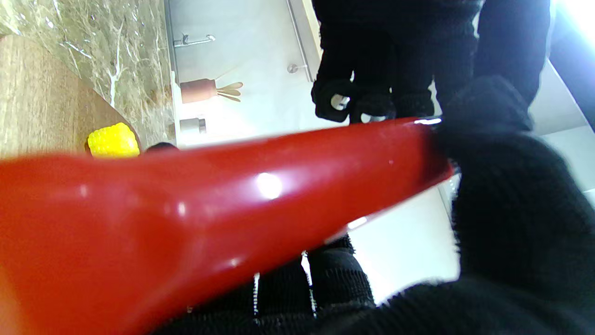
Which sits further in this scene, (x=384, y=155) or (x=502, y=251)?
(x=384, y=155)

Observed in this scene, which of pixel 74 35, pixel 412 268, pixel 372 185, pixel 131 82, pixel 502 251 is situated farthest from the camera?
pixel 412 268

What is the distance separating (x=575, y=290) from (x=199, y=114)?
773 millimetres

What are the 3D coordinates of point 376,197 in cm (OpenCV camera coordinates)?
(2.8, 1.0, 8.0)

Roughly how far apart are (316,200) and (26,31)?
0.31m

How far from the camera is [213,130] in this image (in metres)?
0.72

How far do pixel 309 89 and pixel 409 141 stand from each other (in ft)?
2.40

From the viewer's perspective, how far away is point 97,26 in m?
0.34

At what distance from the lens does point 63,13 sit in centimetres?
27.2

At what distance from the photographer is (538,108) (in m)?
0.74

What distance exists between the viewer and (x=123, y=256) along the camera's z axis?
0.05 metres

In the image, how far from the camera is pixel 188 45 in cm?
80.3

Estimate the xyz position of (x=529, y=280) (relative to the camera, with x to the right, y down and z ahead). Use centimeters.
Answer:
(4.9, 2.3, 5.0)

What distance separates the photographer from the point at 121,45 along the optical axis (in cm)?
40.5

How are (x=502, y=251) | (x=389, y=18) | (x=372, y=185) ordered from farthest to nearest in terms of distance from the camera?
(x=389, y=18)
(x=372, y=185)
(x=502, y=251)

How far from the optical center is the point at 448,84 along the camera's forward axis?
0.15 m

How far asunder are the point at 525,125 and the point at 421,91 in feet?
0.33

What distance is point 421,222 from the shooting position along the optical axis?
26.56 inches

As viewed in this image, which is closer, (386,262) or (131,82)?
(131,82)

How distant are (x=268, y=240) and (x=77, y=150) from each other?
0.27 metres

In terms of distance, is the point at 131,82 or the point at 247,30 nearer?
the point at 131,82

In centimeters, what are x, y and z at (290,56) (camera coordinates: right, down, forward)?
(0.5, -35.1, 81.4)
